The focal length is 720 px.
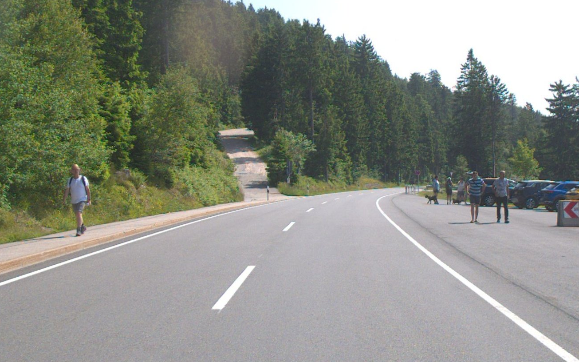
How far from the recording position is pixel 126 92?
37.6 m

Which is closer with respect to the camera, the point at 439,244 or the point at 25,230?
the point at 439,244

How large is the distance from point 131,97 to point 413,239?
2414 centimetres

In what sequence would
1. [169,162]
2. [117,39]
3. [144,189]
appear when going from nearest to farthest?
1. [144,189]
2. [117,39]
3. [169,162]

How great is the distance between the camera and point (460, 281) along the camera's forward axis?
10.5m

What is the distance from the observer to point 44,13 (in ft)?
78.0

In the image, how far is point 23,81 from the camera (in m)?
20.0

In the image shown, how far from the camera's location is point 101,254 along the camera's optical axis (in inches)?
566

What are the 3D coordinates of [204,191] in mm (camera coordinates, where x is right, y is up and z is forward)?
(-5054, -589, 43193)

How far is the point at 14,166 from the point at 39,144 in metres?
0.97

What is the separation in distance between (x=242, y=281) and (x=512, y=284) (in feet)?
13.0

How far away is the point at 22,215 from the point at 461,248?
12.6 m

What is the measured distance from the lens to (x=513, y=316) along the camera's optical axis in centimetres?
783

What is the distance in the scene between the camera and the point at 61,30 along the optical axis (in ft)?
81.5

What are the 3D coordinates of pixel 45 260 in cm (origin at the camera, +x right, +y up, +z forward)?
(-440, -137, 1323)

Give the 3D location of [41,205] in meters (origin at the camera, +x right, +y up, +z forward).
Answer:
(-7.69, -0.72, 22.72)

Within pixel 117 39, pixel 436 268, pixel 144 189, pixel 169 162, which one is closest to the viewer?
pixel 436 268

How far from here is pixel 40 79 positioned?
1997 cm

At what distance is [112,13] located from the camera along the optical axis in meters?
37.6

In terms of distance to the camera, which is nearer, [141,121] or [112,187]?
[112,187]

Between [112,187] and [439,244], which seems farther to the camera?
[112,187]

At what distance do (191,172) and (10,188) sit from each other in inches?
1013

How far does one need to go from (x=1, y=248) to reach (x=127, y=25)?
24042 millimetres
